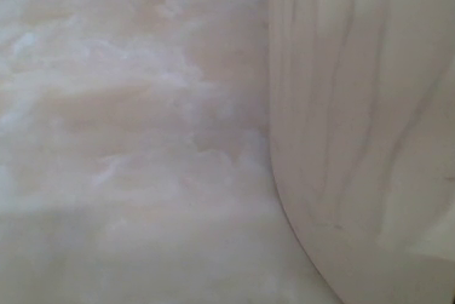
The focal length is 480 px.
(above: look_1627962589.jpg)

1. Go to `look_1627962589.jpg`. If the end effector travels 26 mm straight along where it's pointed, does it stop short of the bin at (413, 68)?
No
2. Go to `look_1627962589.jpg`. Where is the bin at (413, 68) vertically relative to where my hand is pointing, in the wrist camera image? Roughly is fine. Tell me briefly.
A correction of 42 mm up.
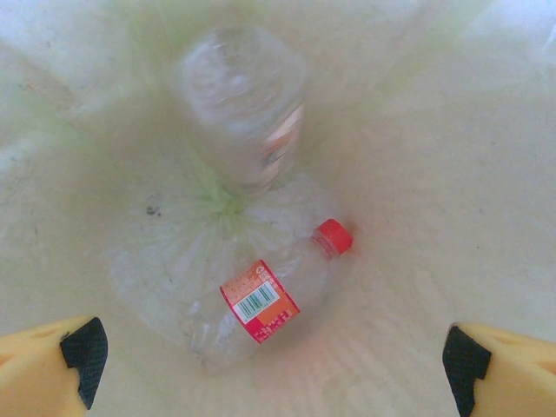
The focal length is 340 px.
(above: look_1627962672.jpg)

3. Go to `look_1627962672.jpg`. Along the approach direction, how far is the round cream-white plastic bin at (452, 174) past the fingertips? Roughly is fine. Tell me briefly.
252 mm from the fingertips.
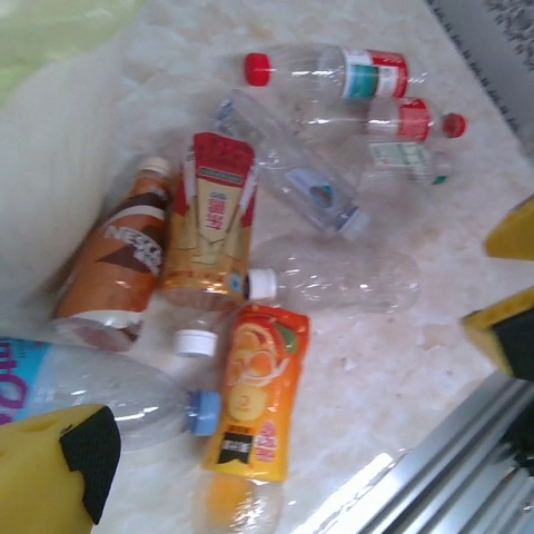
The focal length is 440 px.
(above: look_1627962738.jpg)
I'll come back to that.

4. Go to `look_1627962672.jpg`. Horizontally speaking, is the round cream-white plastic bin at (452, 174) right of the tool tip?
Yes
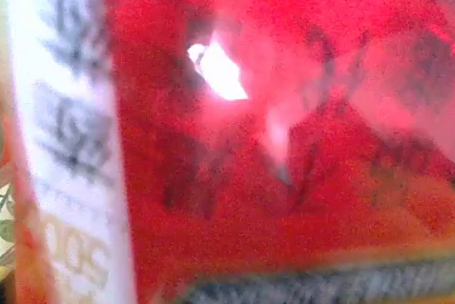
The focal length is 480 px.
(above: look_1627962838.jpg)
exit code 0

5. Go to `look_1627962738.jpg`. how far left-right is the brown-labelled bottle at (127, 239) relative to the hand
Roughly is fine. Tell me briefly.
Roughly 148 mm to the left.
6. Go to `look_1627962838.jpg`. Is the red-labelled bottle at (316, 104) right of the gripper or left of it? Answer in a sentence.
For the red-labelled bottle at (316, 104), it's right.
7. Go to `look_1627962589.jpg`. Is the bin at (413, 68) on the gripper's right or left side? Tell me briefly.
right
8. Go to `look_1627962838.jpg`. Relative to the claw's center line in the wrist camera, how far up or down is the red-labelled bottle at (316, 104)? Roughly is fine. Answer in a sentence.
That's 49 mm up, gripper frame.
